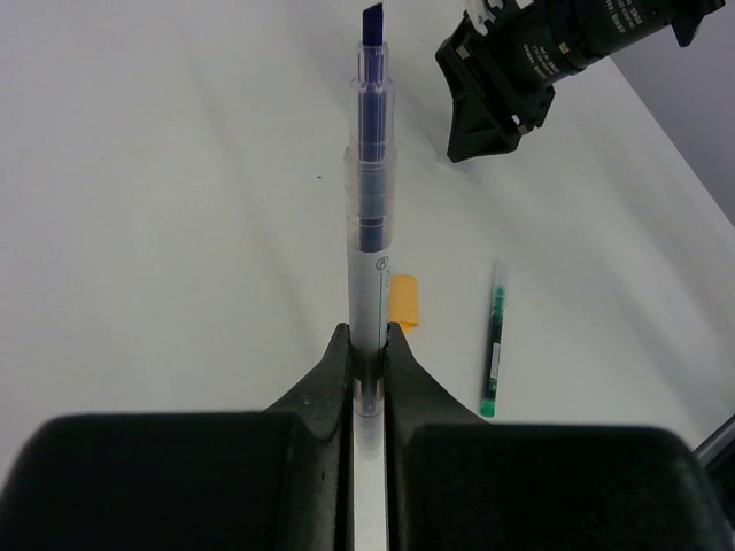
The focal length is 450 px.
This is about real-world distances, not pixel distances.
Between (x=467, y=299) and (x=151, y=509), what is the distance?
364 mm

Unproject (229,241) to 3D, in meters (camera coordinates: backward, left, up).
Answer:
(-0.324, 0.104, 0.026)

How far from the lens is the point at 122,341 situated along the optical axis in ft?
0.888

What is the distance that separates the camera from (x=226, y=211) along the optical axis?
33.3cm

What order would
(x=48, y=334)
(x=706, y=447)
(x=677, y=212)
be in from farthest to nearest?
(x=677, y=212) > (x=706, y=447) > (x=48, y=334)

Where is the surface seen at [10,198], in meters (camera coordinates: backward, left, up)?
(-0.282, 0.230, 0.050)

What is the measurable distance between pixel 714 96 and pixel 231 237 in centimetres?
71.7

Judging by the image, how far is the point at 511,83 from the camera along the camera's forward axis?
331 millimetres

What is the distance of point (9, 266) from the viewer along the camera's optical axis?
0.265 m

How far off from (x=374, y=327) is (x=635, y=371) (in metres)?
0.399

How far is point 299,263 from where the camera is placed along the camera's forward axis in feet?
1.107

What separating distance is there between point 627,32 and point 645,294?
29.0cm

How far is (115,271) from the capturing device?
0.286 m

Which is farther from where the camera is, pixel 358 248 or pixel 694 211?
pixel 694 211

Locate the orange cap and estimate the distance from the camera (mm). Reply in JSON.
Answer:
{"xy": [405, 302], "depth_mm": 338}

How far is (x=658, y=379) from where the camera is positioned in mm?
427

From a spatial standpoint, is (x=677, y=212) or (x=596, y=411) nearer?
(x=596, y=411)

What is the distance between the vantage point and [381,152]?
0.086 m

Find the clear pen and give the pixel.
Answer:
(370,230)
